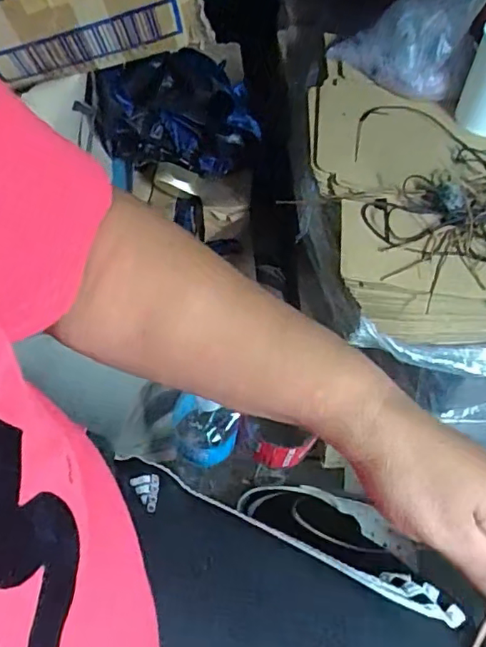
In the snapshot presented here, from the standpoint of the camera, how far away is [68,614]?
0.174 m

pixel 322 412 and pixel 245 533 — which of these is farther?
pixel 245 533

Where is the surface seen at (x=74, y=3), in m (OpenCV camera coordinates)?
(-0.126, -0.240, 0.392)

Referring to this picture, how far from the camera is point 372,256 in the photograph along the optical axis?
1.392 feet

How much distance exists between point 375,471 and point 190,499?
0.573 ft

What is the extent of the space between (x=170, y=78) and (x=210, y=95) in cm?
4.2

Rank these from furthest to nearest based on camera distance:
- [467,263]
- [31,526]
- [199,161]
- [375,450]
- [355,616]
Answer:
1. [199,161]
2. [467,263]
3. [355,616]
4. [375,450]
5. [31,526]

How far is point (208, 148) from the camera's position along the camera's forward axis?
579 millimetres

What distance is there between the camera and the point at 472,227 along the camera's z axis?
44.4cm

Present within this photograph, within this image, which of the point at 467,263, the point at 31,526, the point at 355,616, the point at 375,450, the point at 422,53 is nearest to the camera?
the point at 31,526

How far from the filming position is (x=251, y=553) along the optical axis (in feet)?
1.199

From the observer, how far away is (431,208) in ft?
1.474

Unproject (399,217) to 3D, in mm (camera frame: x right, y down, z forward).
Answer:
(130, -88, 448)

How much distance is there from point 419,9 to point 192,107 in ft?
0.786

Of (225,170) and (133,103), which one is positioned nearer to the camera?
(133,103)

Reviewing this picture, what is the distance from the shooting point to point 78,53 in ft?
1.457

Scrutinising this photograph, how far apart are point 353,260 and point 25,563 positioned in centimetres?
32.1

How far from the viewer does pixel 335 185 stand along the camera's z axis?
461 millimetres

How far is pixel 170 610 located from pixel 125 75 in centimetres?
45.8

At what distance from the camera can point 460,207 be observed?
0.441 m

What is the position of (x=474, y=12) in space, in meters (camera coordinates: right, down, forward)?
(0.203, -0.273, 0.464)

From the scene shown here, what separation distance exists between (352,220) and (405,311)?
87 mm

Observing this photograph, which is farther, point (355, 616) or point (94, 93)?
point (94, 93)
